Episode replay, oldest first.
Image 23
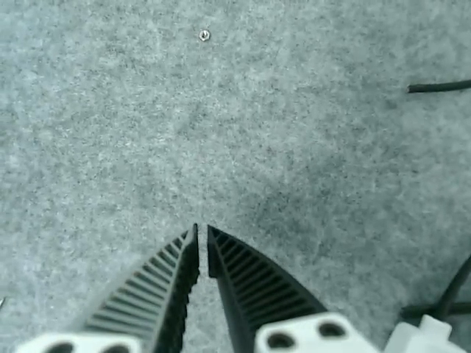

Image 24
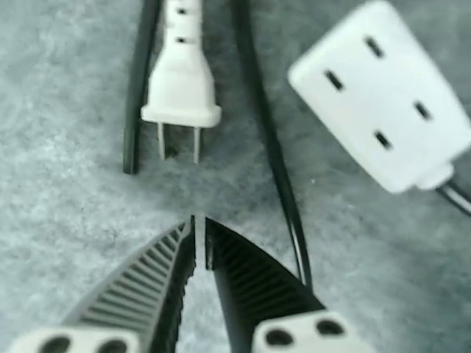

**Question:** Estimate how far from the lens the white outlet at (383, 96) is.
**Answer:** about 0.087 meters

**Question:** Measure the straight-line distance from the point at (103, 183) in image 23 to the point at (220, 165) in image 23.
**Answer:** about 0.061 meters

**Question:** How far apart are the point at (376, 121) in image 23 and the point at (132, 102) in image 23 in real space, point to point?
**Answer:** about 0.125 meters

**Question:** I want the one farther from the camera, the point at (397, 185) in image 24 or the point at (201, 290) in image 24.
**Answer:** the point at (201, 290) in image 24

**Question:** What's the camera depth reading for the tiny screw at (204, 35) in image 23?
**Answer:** about 0.176 meters

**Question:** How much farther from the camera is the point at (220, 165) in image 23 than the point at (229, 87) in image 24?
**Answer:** 0.060 meters

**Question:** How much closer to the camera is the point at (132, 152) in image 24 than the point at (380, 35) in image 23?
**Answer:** 0.052 meters

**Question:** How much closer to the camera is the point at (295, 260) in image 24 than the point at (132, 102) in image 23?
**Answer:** 0.046 meters

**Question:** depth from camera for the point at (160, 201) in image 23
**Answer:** about 0.170 meters

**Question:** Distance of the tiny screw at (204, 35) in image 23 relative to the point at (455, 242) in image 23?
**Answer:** about 0.164 meters

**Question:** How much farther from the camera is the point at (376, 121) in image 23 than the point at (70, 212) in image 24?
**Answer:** 0.037 meters

